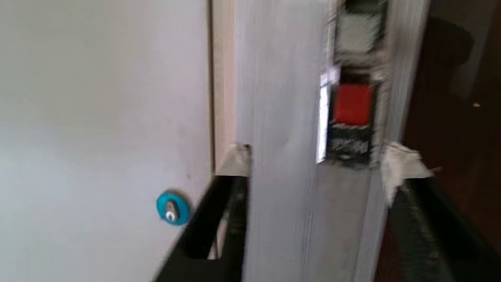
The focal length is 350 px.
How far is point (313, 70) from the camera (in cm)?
14.9
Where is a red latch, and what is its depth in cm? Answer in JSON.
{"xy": [353, 103], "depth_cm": 14.0}
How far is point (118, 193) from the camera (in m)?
0.47
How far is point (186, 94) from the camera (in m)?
0.40
